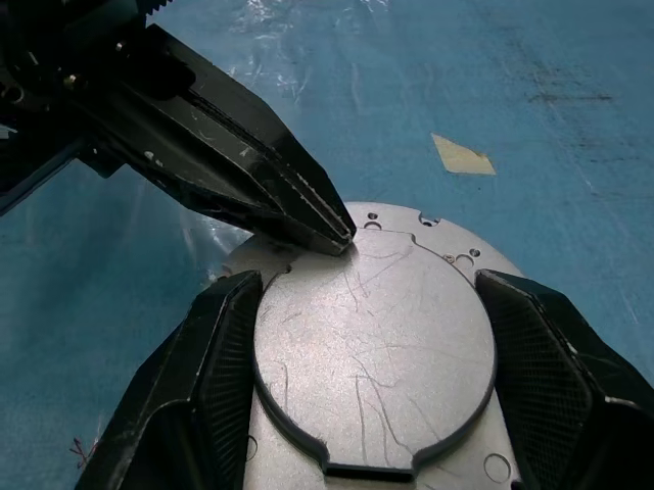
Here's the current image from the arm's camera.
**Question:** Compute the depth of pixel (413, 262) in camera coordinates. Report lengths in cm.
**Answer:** 9.9 cm.

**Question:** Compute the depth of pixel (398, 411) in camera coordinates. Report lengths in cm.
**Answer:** 7.5 cm.

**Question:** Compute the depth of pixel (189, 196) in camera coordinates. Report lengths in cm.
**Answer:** 9.6 cm.

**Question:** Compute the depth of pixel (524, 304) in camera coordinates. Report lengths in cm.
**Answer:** 7.9 cm.

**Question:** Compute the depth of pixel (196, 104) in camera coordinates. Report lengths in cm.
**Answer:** 9.2 cm.

